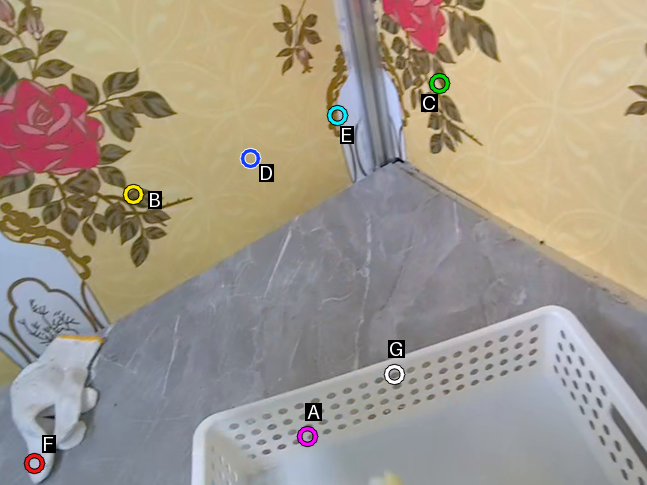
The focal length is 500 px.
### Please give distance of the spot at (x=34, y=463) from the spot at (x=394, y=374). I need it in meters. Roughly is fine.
0.40 m.

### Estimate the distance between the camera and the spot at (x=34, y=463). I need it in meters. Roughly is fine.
0.54 m.

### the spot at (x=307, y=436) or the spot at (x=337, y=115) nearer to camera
The spot at (x=307, y=436).

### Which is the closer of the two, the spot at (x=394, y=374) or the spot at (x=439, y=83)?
The spot at (x=394, y=374).

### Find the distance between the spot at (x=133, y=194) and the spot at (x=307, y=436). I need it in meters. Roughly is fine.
0.40 m.

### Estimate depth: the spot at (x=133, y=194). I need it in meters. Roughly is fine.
0.70 m.

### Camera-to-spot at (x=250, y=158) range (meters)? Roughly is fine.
0.77 m.

